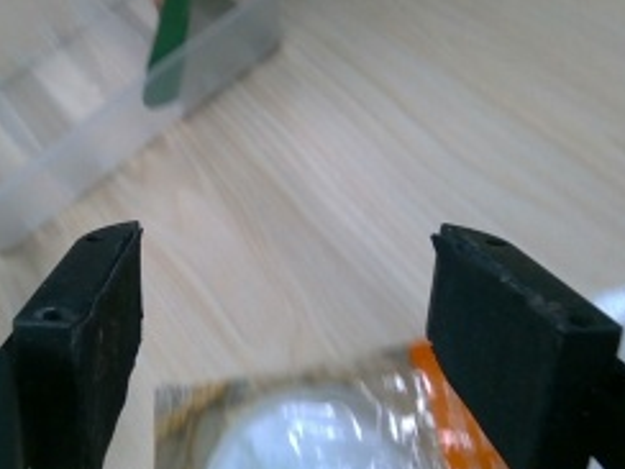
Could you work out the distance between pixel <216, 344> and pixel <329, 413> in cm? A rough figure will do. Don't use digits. Seven centimetres.
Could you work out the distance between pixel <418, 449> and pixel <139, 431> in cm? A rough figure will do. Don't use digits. Twelve centimetres.
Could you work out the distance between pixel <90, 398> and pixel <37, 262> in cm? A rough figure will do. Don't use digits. Twenty-five centimetres.
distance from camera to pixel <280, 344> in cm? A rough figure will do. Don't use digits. Twenty-five centimetres.
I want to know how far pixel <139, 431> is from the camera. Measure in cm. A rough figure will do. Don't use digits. Twenty-four centimetres.
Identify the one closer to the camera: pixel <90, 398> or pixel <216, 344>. Pixel <90, 398>.
